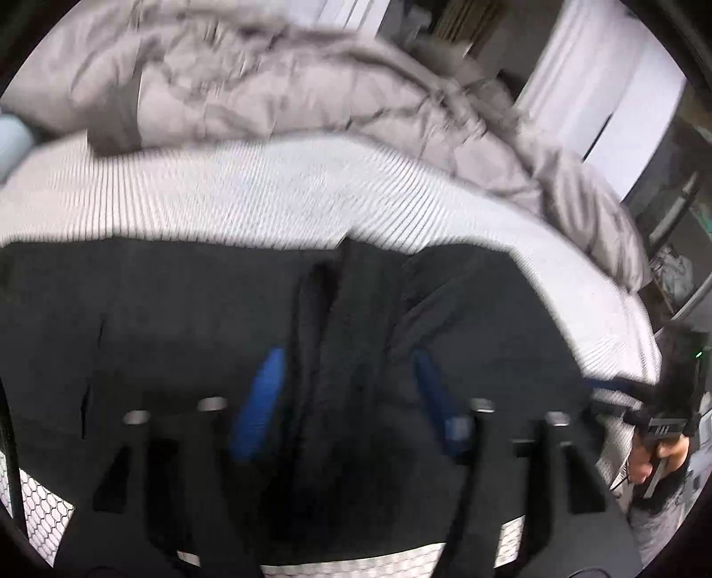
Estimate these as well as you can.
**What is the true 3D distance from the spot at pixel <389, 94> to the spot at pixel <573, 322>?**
about 22.9 in

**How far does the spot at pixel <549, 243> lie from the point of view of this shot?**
about 17.8 in

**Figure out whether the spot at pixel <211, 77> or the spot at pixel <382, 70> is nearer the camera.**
the spot at pixel <211, 77>

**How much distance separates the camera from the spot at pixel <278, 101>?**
about 16.2 in

